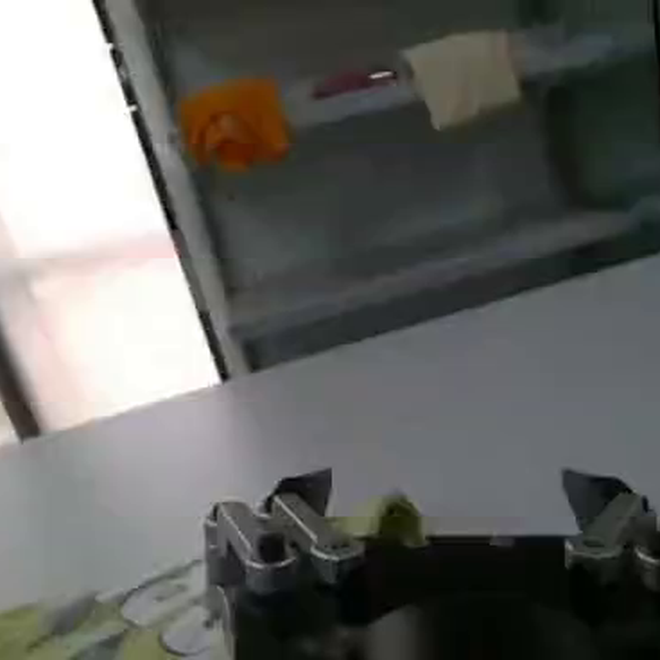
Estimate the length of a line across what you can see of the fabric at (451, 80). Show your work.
True size: about 19.9 cm
Endpoints: (417, 91), (512, 63)
Size in pixels = sqrt((512 - 417)^2 + (91 - 63)^2) = 99 px
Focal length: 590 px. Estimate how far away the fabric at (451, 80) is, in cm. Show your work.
Distance = focal length * true size / size in pixels = 590 * 19.9 / 99 = 118.6 cm
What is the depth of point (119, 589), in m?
0.331
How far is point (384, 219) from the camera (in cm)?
153.7
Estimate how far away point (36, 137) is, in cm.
152.6
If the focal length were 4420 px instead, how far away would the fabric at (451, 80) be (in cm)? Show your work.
Distance = focal length * true size / size in pixels = 4420 * 19.9 / 99 = 888.5 cm
